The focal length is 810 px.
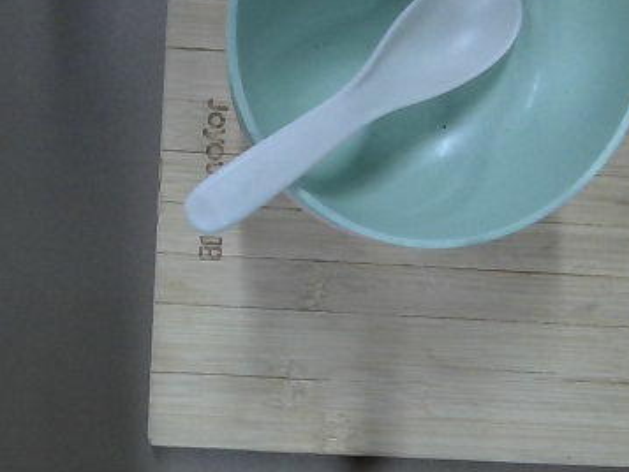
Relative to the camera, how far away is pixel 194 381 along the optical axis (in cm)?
35.9

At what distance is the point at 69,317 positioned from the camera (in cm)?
36.5

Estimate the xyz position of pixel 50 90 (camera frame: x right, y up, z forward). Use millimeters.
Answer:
(-119, 66, 367)

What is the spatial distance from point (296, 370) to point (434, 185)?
11.0 centimetres

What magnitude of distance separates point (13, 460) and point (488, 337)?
8.78 inches

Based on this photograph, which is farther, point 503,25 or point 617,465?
point 617,465

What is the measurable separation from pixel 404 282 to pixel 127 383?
0.134 m

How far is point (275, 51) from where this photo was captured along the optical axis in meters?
0.284

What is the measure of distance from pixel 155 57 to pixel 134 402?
0.516ft

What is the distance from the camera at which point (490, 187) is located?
296mm

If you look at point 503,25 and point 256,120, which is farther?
point 503,25

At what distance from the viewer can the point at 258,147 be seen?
0.830 ft

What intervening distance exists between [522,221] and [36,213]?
0.216 metres

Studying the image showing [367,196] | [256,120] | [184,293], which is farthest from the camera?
[184,293]

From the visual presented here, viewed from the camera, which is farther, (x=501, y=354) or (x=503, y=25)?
(x=501, y=354)

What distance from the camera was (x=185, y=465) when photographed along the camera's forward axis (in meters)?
0.367

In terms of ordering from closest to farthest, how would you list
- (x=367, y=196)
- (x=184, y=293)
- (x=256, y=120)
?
1. (x=256, y=120)
2. (x=367, y=196)
3. (x=184, y=293)

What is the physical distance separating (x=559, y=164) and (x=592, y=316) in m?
0.115

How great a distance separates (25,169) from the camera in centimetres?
36.5

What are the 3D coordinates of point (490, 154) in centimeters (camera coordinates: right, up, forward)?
(6.5, 3.0, 30.7)

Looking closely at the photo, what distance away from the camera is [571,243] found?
1.215 feet

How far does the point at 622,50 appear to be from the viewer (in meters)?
0.274

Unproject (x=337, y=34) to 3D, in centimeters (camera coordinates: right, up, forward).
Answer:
(0.8, 7.4, 30.5)
